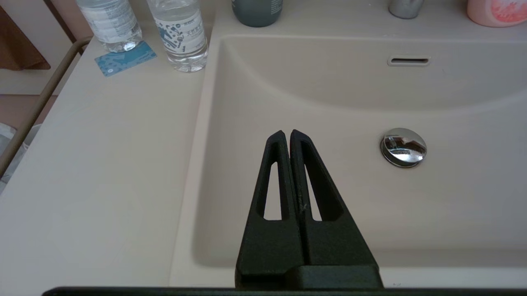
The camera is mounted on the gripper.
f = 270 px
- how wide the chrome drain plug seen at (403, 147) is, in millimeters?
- 70 millimeters.
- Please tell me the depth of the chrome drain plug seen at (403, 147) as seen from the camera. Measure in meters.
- 0.430 meters.
